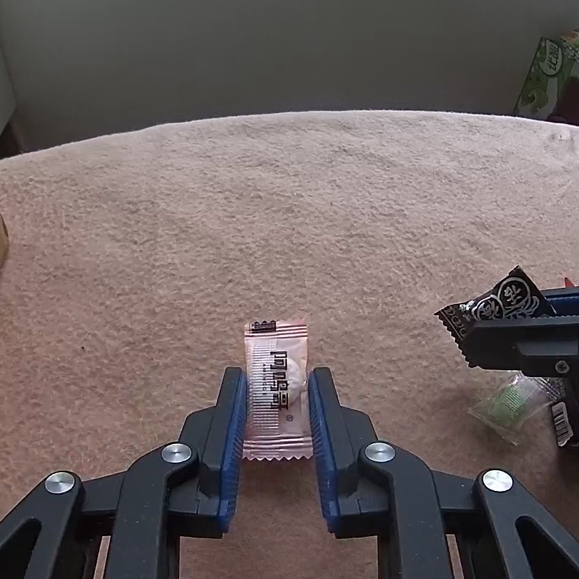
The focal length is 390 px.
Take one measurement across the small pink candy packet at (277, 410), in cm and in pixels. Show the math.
Real size: about 4.5 cm
Opposite edges: (277, 321), (277, 459)
Size in pixels = 459 - 321 = 138 px
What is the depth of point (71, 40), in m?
0.466
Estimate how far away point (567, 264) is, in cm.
17.7
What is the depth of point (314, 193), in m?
0.193
